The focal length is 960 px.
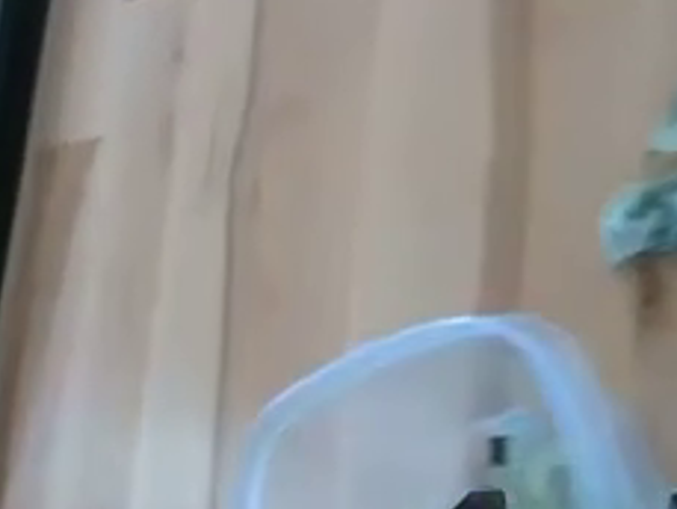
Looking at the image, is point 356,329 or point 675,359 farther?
point 356,329

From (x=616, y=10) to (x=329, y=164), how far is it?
97 millimetres

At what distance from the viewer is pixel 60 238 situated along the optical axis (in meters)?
0.385

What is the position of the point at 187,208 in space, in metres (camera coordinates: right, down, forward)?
(-0.048, -0.014, 0.337)

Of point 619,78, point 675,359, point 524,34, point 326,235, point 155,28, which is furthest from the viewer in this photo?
point 155,28

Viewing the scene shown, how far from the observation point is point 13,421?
37.5cm

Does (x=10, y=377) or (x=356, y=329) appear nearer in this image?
(x=356, y=329)

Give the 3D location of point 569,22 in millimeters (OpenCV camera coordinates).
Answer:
(60, -60, 250)

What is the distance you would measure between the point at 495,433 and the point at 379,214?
0.079 metres

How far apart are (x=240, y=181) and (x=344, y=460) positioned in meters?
0.105

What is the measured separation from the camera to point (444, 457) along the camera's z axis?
0.781ft

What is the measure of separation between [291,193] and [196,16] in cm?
9.4

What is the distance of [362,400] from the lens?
26.2 cm

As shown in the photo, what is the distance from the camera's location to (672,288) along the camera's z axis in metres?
0.208

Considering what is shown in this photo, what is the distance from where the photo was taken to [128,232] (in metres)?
0.356

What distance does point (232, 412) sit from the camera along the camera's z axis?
29.6 cm

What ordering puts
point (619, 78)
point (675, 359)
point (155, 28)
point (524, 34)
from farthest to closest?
point (155, 28)
point (524, 34)
point (619, 78)
point (675, 359)

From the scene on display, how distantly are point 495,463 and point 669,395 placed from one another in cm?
4.4

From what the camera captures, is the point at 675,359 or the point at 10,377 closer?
the point at 675,359

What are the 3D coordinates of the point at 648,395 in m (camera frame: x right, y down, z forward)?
(0.069, 0.031, 0.205)

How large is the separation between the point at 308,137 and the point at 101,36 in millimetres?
134

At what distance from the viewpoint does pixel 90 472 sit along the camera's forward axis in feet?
1.104

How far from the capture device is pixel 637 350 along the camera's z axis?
21.0cm
